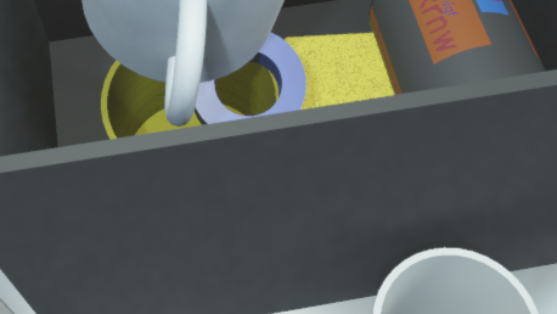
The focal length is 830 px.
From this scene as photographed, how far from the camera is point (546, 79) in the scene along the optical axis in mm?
266

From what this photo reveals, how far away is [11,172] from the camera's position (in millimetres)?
245

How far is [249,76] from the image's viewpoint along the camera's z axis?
1.481 ft

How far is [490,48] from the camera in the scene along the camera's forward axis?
0.399 m

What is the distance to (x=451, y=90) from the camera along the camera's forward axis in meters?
0.263

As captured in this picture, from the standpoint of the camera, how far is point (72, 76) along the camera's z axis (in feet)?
1.666

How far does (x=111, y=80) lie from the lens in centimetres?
41.5

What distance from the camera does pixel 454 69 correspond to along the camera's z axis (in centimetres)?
39.7
